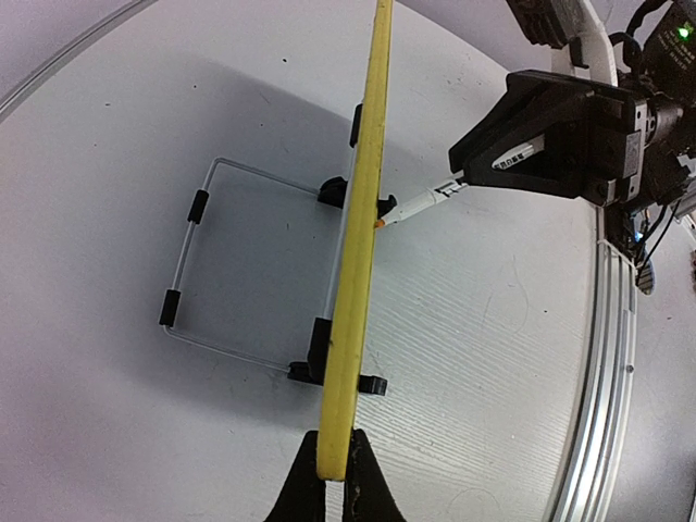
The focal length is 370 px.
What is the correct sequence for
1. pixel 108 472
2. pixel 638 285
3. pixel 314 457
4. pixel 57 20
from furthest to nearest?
pixel 638 285
pixel 57 20
pixel 108 472
pixel 314 457

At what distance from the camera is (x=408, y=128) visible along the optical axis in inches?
15.97

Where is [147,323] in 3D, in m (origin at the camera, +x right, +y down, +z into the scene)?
(-0.143, 0.052, 0.249)

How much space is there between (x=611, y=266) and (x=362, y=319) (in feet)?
1.73

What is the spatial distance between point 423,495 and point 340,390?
0.27m

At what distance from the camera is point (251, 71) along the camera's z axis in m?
0.37

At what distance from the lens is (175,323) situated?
25.6cm

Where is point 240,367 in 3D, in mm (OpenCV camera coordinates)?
(-72, 83, 259)

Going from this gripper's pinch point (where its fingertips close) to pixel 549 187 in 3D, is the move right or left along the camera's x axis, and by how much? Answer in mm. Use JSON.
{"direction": "right", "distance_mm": 121}

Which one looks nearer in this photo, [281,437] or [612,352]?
[281,437]

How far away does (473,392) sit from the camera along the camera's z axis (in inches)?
12.00

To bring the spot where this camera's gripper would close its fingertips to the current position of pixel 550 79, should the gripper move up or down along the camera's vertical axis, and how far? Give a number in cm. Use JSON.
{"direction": "up", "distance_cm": 15.4}

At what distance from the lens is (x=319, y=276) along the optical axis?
30.5 centimetres

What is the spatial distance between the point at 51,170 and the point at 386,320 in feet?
1.10

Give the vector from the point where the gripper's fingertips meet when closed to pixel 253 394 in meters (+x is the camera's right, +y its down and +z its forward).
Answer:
(-0.063, 0.051, 0.161)

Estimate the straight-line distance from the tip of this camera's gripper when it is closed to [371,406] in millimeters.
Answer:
195

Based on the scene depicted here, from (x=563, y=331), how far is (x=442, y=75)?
0.38 metres

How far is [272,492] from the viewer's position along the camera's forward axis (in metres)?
0.23

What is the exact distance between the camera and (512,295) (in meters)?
0.36

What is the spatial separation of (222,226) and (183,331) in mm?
92

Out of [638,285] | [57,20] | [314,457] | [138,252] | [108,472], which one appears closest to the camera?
[314,457]

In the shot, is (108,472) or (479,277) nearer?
(108,472)

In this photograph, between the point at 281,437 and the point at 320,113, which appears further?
the point at 320,113

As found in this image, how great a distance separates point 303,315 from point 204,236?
103 millimetres

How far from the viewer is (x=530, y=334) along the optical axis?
13.71 inches

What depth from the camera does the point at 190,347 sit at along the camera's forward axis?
0.831 ft

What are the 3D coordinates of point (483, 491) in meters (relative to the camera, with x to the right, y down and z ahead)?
(0.131, 0.213, 0.270)
